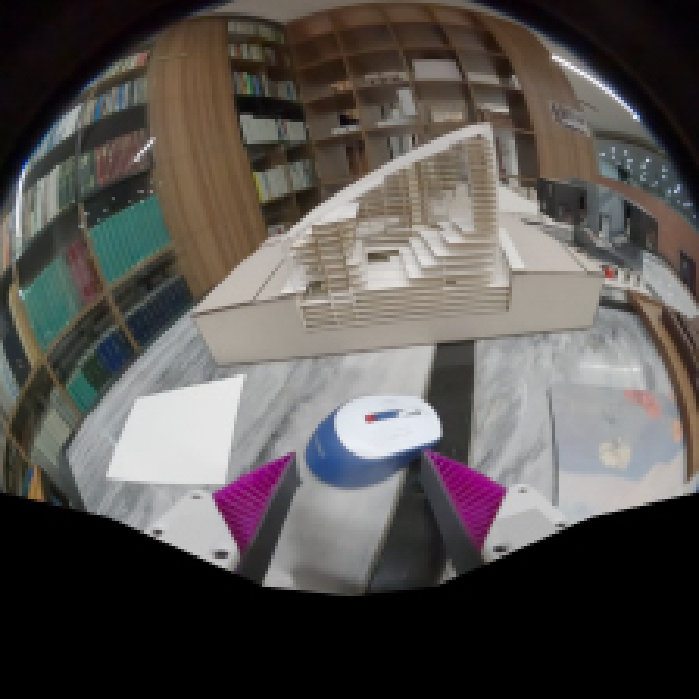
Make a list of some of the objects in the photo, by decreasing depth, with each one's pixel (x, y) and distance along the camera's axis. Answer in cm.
- teal book: [163, 235], 105.5 cm
- teal book: [145, 223], 93.6 cm
- teal book: [141, 223], 92.0 cm
- wooden architectural model: [429, 244], 27.5 cm
- white paper sheet: [185, 435], 25.7 cm
- blue and white mouse: [369, 438], 18.8 cm

